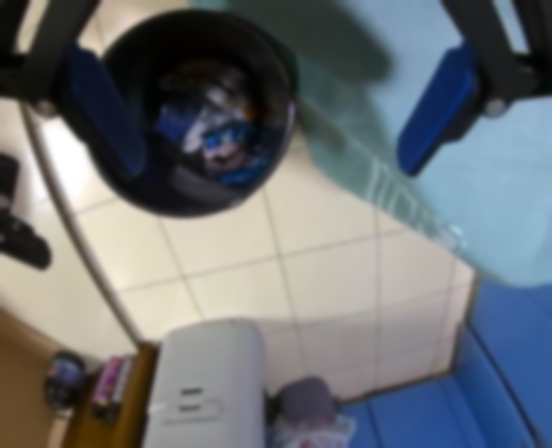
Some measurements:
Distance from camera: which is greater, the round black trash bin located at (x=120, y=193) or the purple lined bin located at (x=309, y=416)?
purple lined bin
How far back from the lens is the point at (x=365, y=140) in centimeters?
20.4
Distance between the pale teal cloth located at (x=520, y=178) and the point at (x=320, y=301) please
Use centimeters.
86.6
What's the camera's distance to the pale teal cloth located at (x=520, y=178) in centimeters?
17.6
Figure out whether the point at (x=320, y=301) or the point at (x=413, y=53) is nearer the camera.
point at (x=413, y=53)
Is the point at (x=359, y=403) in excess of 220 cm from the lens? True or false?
False
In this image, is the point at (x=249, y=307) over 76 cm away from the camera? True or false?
True
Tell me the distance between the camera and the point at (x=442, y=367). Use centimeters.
124.4
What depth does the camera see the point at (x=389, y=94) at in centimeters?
15.0
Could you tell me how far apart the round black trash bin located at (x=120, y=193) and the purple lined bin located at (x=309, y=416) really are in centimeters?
106.7
